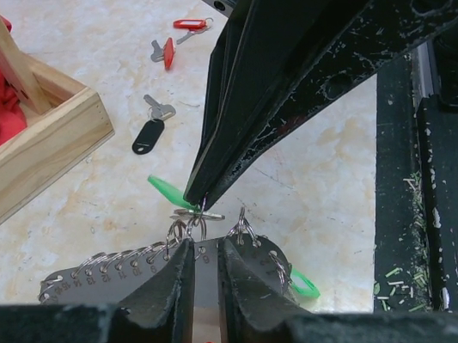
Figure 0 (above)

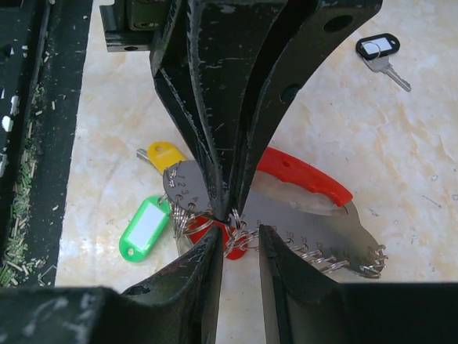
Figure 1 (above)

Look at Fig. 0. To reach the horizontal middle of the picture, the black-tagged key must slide right.
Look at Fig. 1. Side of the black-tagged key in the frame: right.
